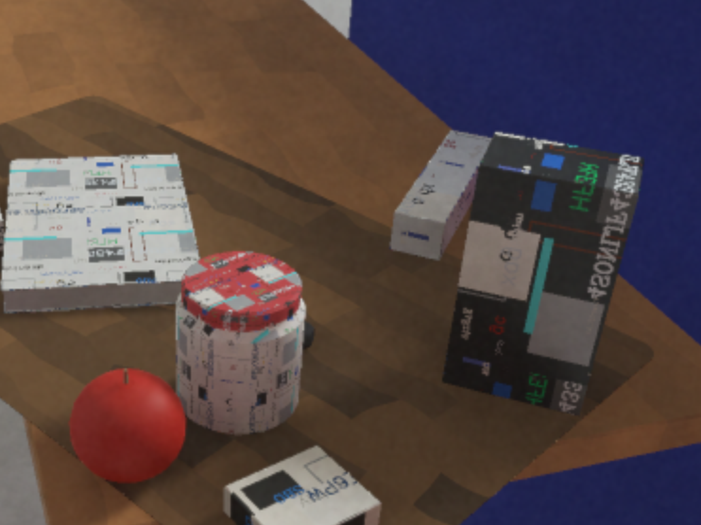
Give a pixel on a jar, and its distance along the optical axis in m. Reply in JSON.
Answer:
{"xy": [239, 342], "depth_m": 0.654}

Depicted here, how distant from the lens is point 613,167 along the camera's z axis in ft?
2.28

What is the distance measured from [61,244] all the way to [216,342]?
25.8 centimetres

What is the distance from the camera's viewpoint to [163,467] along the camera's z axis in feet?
2.08

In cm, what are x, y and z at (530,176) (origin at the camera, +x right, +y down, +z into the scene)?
(11.1, -5.3, 67.8)

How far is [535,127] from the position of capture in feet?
4.29

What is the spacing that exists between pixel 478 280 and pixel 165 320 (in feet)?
0.81

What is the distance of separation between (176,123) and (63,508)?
59.1 centimetres

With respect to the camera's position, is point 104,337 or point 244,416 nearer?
point 244,416

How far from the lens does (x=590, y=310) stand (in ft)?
2.33

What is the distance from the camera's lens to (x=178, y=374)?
2.291 ft

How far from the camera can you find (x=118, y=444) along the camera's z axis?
61.0 centimetres

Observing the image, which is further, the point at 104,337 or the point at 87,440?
the point at 104,337

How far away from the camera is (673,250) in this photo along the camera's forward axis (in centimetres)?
110.4

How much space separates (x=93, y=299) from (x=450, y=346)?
11.00 inches

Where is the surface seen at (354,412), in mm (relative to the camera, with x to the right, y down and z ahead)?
(2, 105, 732)

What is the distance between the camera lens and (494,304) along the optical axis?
729mm

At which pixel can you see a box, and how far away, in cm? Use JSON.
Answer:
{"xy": [539, 269], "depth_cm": 70.6}

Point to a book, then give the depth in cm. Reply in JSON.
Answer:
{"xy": [95, 233], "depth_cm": 87.2}

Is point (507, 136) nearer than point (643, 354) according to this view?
Yes
